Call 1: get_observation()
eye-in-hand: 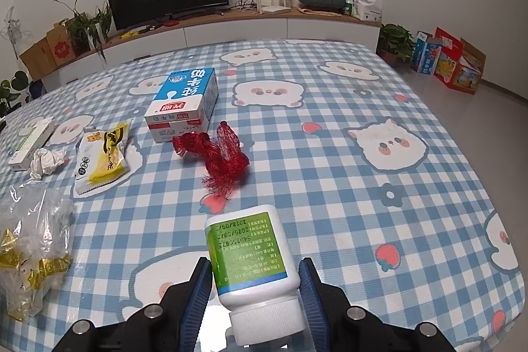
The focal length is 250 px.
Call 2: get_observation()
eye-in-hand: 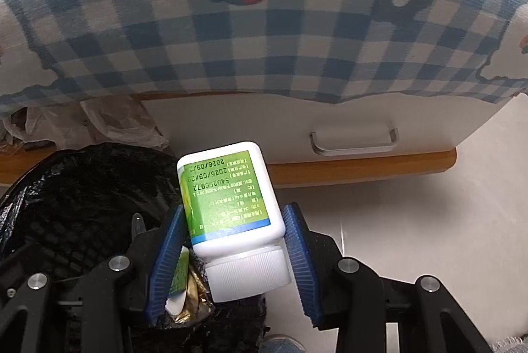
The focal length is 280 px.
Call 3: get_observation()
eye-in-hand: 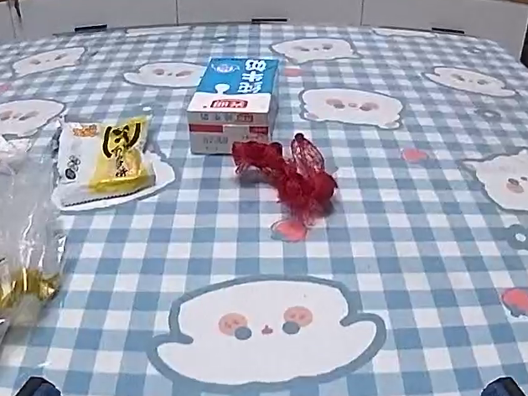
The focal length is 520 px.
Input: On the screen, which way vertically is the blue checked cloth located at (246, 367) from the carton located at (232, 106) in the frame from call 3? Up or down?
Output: down
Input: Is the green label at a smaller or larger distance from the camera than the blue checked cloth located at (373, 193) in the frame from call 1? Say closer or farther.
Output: closer
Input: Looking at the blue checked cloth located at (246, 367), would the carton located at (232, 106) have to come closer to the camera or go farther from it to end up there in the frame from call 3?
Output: closer
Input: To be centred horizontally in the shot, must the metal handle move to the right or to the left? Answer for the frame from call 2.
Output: left
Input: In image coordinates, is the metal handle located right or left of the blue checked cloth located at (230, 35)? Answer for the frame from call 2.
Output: right
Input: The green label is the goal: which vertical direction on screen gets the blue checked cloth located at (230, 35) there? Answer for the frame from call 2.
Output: down
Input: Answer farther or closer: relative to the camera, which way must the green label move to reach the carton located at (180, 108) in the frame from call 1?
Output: farther
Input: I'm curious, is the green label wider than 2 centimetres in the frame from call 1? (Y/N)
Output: Y
